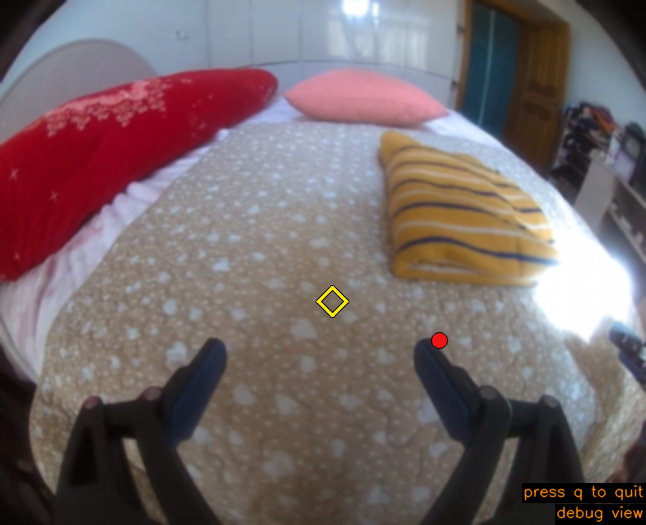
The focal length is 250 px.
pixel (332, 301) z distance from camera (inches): 7
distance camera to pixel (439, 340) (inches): 6
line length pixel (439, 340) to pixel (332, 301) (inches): 3
